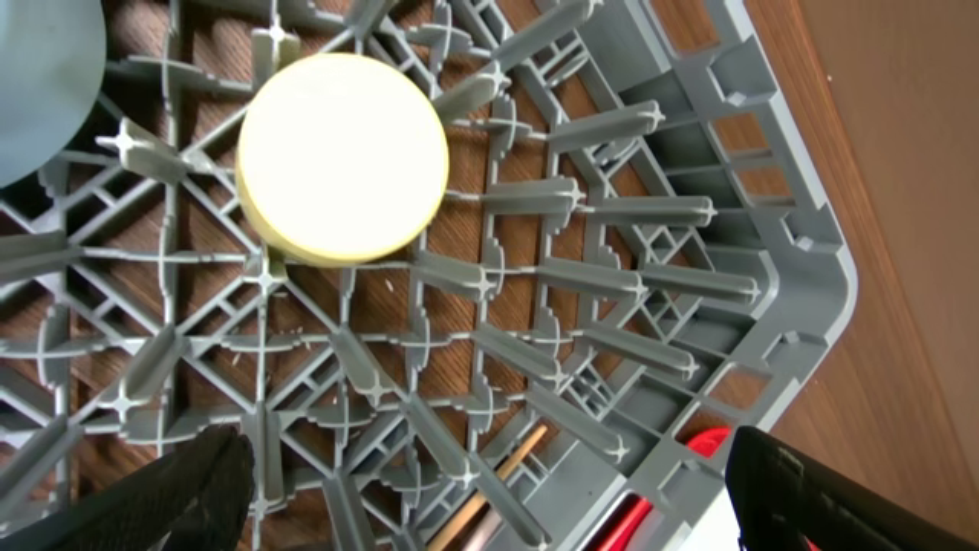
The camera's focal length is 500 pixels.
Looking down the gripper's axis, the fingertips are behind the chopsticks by 14.5 centimetres.
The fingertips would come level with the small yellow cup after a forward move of 6.4 centimetres.
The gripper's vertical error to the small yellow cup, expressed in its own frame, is 4.1 centimetres up.
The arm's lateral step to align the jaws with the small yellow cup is 3.9 centimetres to the left.
